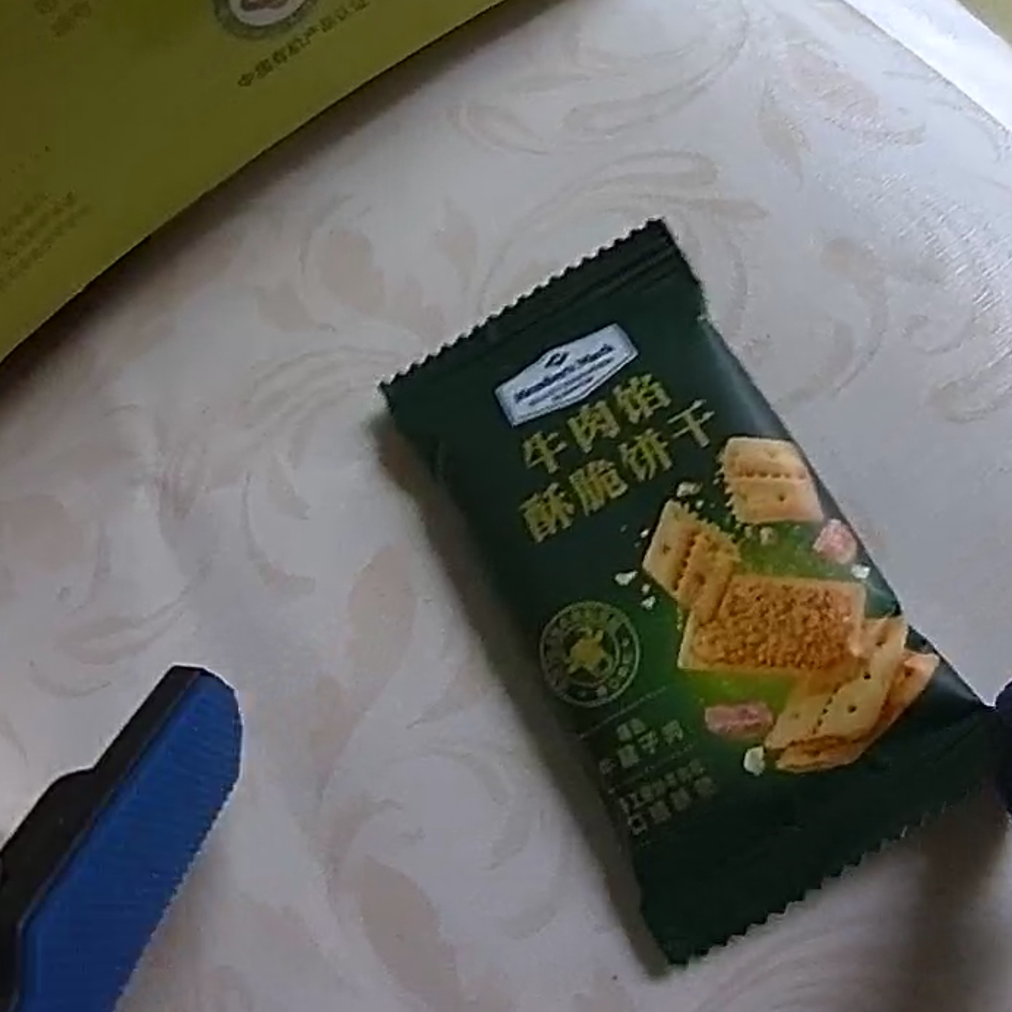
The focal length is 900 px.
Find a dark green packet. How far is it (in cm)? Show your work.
Position in the image: (733, 664)
Endpoints: (540, 672), (827, 496)
Apparent span = √((827 − 540)² + (672 − 496)²) = 337 px
Physical span ≈ 4.4 cm
Depth = focal length × physical span / apparent span = 900 × 4.4 / 337 = 11.8 cm
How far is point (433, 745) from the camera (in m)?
0.121
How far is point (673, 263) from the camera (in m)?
0.136
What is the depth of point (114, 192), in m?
0.147
